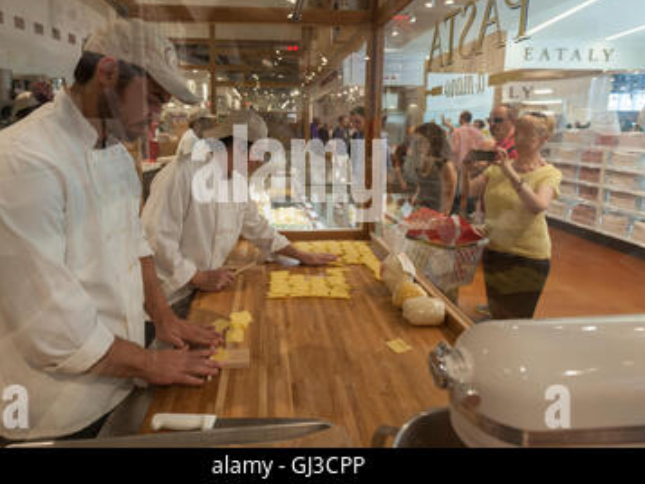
the spot at pixel [80, 356] distance from the shopping basket seen at [438, 259] (centimetres): 139
the spot at pixel [544, 345]–the spot at pixel [504, 358] distance (centimetres): 7
distant one of the shopping basket seen at [438, 259], the spot at pixel [504, 358]: shopping basket seen at [438, 259]
range to the spot at pixel [228, 176] (centimetres): 223
the spot at pixel [80, 356] camera depth (centimetres): 111
